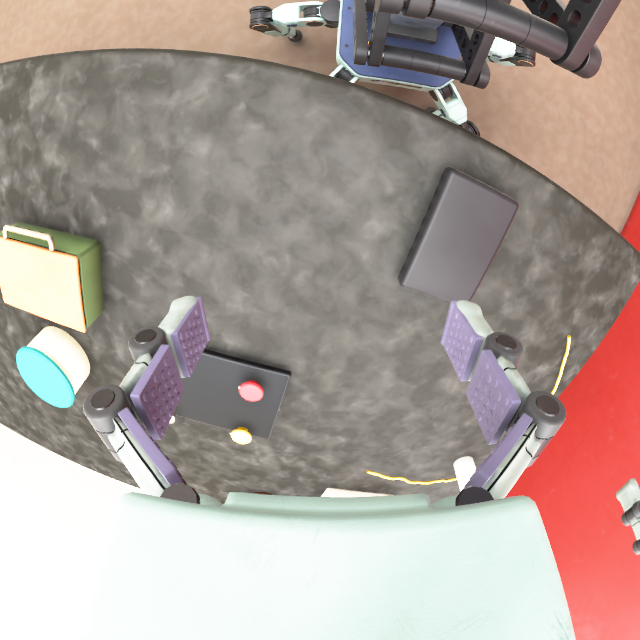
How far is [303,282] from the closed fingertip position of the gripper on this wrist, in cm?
33.9

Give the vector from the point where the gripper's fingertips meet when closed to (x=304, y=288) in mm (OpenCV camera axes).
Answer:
(-26, -46, 339)

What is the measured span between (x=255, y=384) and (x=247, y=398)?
3.6 centimetres

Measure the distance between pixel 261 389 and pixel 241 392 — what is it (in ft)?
0.118

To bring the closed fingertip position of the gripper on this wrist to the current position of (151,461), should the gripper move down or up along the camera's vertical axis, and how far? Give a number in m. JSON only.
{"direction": "down", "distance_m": 0.035}

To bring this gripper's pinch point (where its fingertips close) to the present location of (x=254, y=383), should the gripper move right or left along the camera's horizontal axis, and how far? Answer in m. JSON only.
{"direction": "left", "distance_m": 0.112}

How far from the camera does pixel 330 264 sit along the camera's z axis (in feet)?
1.500

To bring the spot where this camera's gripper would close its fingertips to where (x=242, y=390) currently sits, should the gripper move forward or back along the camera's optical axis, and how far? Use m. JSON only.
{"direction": "forward", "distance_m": 0.393}

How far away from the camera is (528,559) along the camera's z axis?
0.034 m

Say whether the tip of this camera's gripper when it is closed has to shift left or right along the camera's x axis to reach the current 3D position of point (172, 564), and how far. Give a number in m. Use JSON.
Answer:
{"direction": "left", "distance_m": 0.025}

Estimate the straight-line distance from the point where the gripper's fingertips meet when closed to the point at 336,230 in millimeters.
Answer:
314

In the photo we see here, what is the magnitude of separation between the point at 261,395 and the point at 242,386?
3.6cm

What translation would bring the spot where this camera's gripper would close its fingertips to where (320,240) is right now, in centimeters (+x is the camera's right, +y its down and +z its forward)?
(-0.2, -10.8, 29.8)

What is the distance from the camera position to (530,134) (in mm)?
902

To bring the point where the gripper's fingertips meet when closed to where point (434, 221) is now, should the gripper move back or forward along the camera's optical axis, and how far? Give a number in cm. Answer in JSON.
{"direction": "forward", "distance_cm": 25.0}

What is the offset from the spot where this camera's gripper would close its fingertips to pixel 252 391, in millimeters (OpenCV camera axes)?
(-116, 121, 394)

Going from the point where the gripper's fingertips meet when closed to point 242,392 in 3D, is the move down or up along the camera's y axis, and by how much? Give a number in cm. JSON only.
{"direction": "down", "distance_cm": 12.4}

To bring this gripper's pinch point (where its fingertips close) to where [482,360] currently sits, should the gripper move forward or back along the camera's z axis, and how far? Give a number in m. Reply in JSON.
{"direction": "back", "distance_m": 0.036}

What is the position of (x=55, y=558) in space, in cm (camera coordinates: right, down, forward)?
(-132.2, 119.2, 93.1)

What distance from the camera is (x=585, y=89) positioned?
29.60 inches
